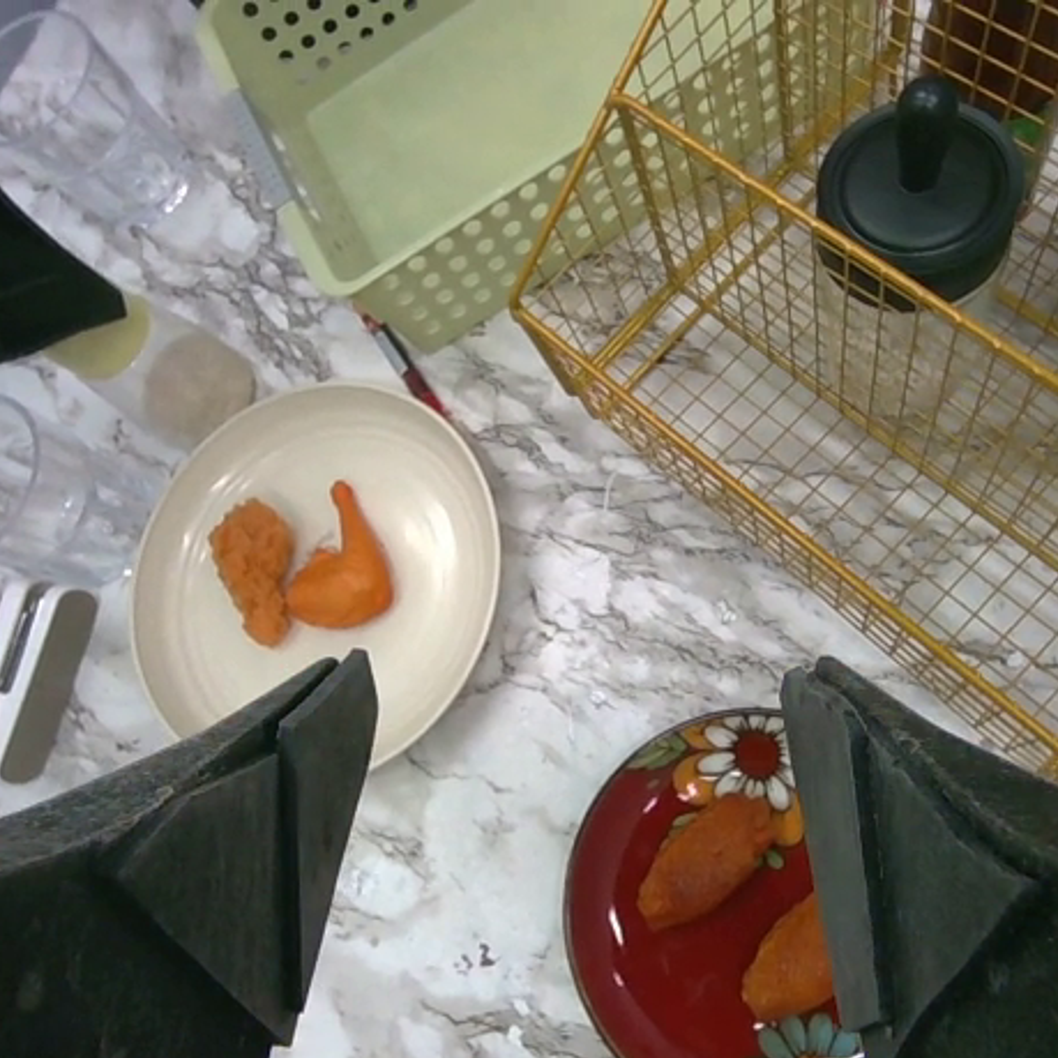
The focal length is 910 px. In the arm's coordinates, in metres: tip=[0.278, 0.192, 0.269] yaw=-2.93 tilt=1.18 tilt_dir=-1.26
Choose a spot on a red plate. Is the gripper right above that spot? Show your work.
Red plate: at (660, 992)
Going straight down, the gripper lands at: (746, 771)
Offset right in the picture ≈ -0.039 m
Offset up in the picture ≈ -0.086 m
Picture right, in the arm's axes = (cos(yaw), sin(yaw)) = (cos(-2.93), sin(-2.93)) = (-0.978, -0.210)
Picture up, in the arm's axes = (-sin(yaw), cos(yaw)) = (0.210, -0.978)
Move = offset right · picture right + offset up · picture up = -0.039 · (-0.978, -0.210) + (-0.086) · (0.210, -0.978) = (0.020, 0.092) m
Goal = tip + move = (0.278, 0.192) + (0.020, 0.092) = (0.298, 0.284) m
Length of the move = √(0.020² + 0.092²) = 0.094 m
Lined up (within 0.02 m)? 0.094 ≥ 0.02, so no
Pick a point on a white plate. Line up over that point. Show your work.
White plate: at (413, 473)
Going straight down, the gripper lands at: (746, 771)
Offset right in the picture ≈ -0.161 m
Offset up in the picture ≈ 0.152 m
Picture right, in the arm's axes = (cos(yaw), sin(yaw)) = (cos(-2.93), sin(-2.93)) = (-0.978, -0.210)
Picture up, in the arm's axes = (-sin(yaw), cos(yaw)) = (0.210, -0.978)
Move = offset right · picture right + offset up · picture up = -0.161 · (-0.978, -0.210) + 0.152 · (0.210, -0.978) = (0.189, -0.115) m
Goal = tip + move = (0.278, 0.192) + (0.189, -0.115) = (0.467, 0.077) m
Length of the move = √(0.189² + (-0.115)²) = 0.221 m
Lined up before moving (within 0.02 m)? 0.221 ≥ 0.02, so no
